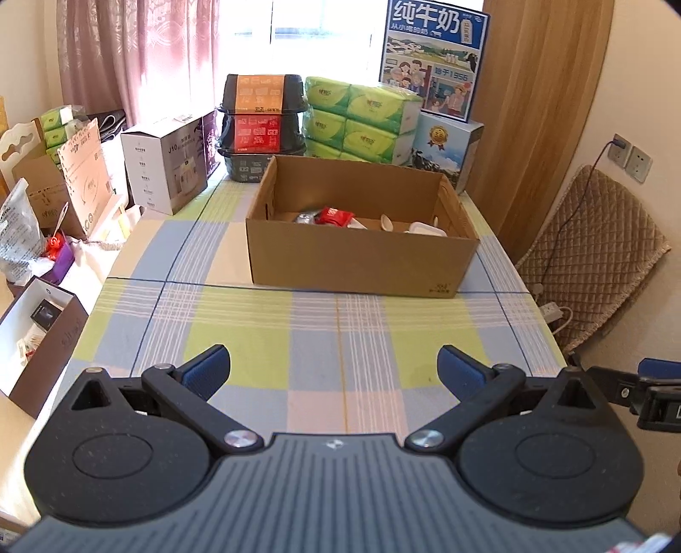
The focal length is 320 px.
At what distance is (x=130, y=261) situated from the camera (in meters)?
0.503

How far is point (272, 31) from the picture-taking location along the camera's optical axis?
131.9 centimetres

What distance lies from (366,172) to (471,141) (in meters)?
0.277

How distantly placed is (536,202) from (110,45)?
82.24 inches

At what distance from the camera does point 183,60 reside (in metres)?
1.171

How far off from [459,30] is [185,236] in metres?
0.722

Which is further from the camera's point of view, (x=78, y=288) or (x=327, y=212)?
(x=78, y=288)

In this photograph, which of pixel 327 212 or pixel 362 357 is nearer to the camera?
pixel 362 357

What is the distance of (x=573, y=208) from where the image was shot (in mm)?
793

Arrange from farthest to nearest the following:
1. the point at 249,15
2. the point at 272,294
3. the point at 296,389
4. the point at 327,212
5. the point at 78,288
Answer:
the point at 249,15 > the point at 78,288 > the point at 327,212 > the point at 272,294 > the point at 296,389

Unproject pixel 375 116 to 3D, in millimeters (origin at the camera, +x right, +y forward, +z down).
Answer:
(86, 602, -320)

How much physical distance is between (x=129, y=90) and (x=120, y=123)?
19.6 centimetres

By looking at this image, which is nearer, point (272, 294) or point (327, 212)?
point (272, 294)

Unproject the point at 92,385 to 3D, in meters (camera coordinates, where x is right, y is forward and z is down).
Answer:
(-0.072, 0.070, 0.035)

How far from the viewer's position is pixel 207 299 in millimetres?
469

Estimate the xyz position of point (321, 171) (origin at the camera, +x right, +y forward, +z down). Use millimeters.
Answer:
(-22, 582, -188)

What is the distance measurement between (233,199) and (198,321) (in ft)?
1.084

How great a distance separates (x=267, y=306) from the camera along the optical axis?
1.558 feet

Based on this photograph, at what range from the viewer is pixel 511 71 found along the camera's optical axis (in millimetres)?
640

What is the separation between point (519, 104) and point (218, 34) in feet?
4.271

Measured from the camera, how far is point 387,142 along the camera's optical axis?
61.9 cm

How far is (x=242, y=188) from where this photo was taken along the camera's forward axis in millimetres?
709

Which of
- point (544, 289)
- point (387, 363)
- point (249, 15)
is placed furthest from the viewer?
point (249, 15)
